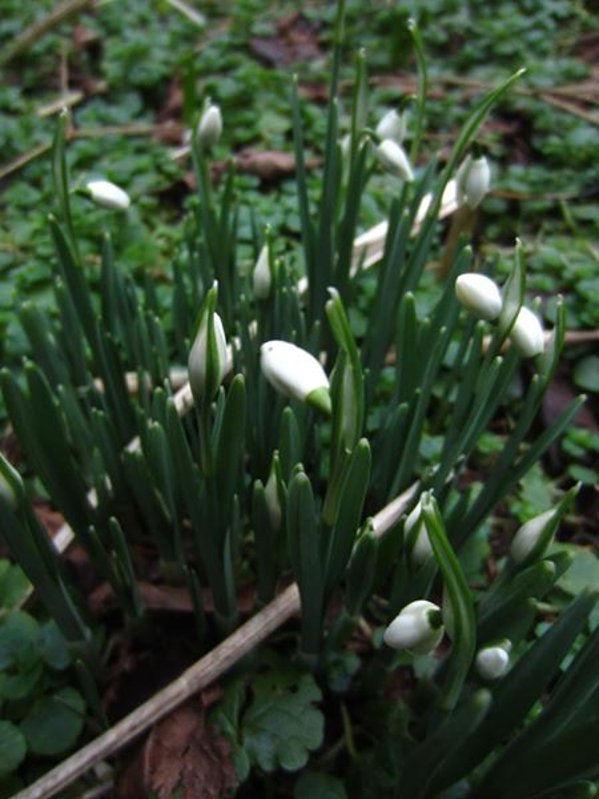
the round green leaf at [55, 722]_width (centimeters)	2
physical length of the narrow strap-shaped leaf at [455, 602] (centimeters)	5
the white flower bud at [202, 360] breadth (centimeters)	1
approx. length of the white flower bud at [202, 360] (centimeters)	2
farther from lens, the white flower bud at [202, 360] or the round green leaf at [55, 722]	round green leaf
